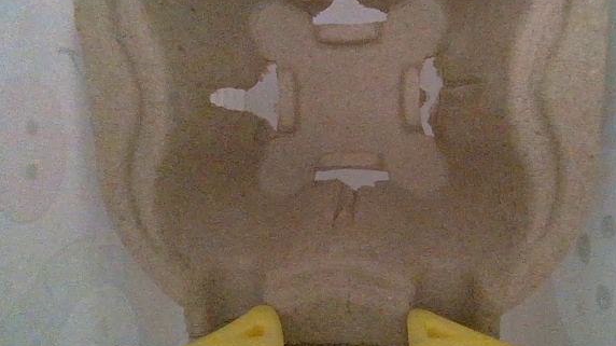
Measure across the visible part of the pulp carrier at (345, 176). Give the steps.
Real size ≈ 10.1 cm
Opposite edges: (100, 176), (595, 176)
Size in the image = 595 - 100 = 495 px
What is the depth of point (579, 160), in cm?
8.3
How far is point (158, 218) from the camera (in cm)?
9.1
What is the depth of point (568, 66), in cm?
8.1
